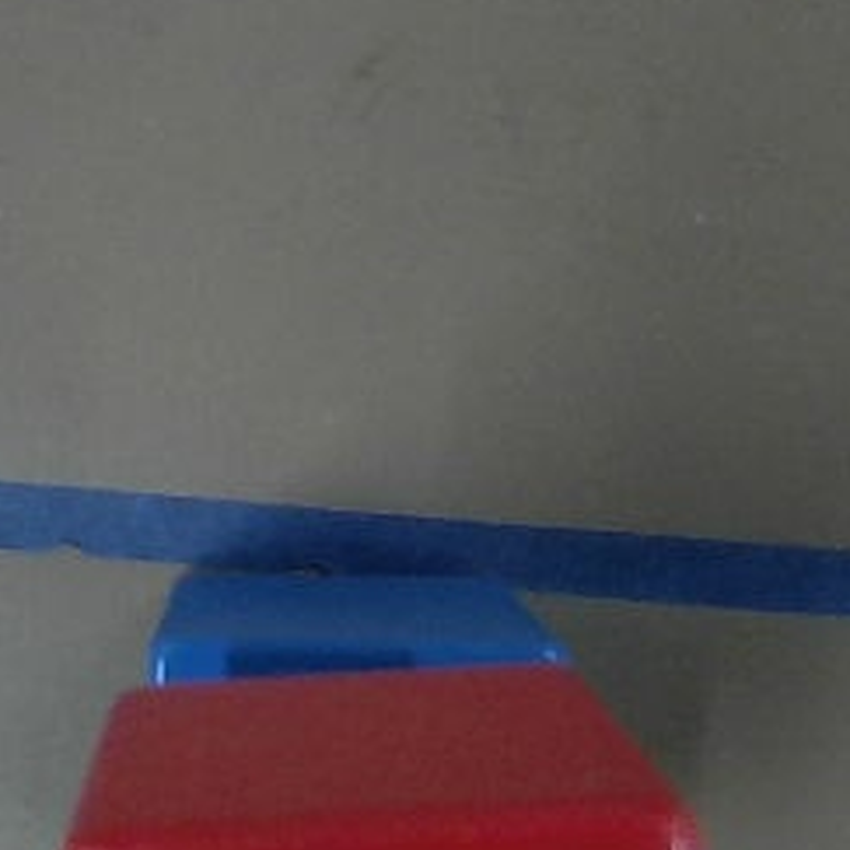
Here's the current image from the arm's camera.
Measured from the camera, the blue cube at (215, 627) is 7.7 inches away.
